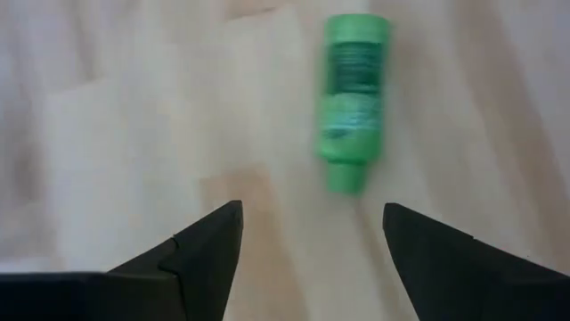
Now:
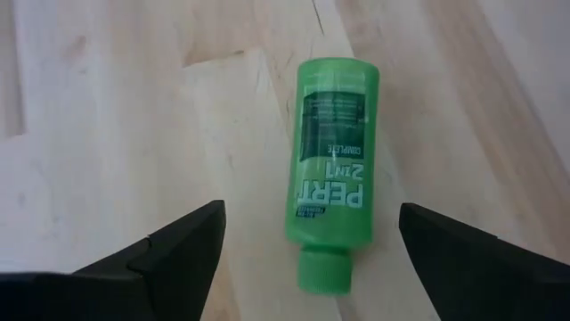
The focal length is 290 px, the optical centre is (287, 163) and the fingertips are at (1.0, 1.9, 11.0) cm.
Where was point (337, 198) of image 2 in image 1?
[356, 123]
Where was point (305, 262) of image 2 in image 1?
[331, 171]
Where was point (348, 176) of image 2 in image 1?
[365, 108]
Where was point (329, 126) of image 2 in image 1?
[350, 69]
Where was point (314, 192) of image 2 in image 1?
[339, 119]
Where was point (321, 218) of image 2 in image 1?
[343, 138]
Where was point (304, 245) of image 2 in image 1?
[330, 159]
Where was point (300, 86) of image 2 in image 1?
[326, 37]
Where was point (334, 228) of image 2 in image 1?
[353, 146]
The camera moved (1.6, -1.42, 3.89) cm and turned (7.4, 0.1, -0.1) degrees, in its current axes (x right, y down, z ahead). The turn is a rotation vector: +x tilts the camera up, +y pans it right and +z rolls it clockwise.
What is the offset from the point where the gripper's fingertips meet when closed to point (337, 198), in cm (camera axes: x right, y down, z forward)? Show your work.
Same point in image 1: (356, 123)
Lens distortion: small
With the camera's turn undone = (356, 123) rotated by (-7.4, -0.1, 0.1) degrees = (355, 161)
Shift in y = 161 - 198 = -37 px
Pixels from centre = 161 - 163 = -2 px
Depth = (focal length × move down - pixels from centre × move ahead) / shift = (290 × (-1.42) - (-2) × 3.89) / (-37) = (-411.8 - (-7.78)) / (-37) = -404.02 / (-37) = 10.9 cm
Right of the camera = (x - centre x) × depth / focal length = (337 - 287) × 10.9 / 290 = 1.9 cm
Down from the camera = (y - centre y) × depth / focal length = (198 - 163) × 10.9 / 290 = 1.3 cm
From the fingertips = (right, down, depth) - fingertips = (1.9, 1.3, 10.9) - (1.0, 1.9, 11.0) = (0.9, -0.6, -0.1) cm
Between the fingers? yes
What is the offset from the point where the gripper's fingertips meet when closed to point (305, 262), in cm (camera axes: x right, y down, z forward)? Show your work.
Same point in image 1: (331, 171)
Lens distortion: small
With the camera's turn undone = (331, 171) rotated by (-7.4, -0.1, 0.1) degrees = (331, 209)
Shift in y = 209 - 262 = -53 px
Pixels from centre = 209 - 163 = 46 px
Depth = (focal length × move down - pixels from centre × move ahead) / shift = (290 × (-1.42) - 46 × 3.89) / (-53) = (-411.8 - 178.94) / (-53) = -590.74 / (-53) = 11.1 cm
Right of the camera = (x - centre x) × depth / focal length = (305 - 287) × 11.1 / 290 = 0.7 cm
Down from the camera = (y - centre y) × depth / focal length = (262 - 163) × 11.1 / 290 = 3.8 cm
From the fingertips = (right, down, depth) - fingertips = (0.7, 3.8, 11.1) - (1.0, 1.9, 11.0) = (-0.3, 1.9, 0.1) cm
Between the fingers? no
